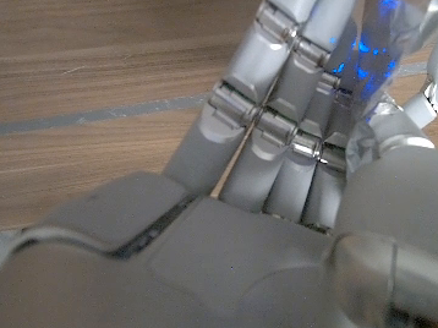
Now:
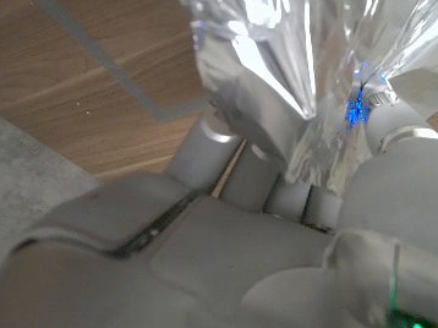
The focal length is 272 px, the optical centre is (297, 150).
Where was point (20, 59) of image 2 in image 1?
out of view
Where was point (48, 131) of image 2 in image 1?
out of view
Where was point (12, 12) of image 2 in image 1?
out of view
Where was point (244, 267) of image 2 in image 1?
moved
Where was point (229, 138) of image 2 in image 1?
moved
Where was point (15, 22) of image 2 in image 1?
out of view
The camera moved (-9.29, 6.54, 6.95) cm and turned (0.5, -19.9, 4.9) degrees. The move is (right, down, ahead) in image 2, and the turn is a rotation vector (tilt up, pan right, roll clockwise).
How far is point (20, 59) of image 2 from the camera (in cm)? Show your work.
Same point in image 1: out of view, so can't triangulate
Estimated depth ≈ 34.1 cm
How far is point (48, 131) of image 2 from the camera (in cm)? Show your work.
Same point in image 1: out of view, so can't triangulate
Estimated depth ≈ 43.9 cm
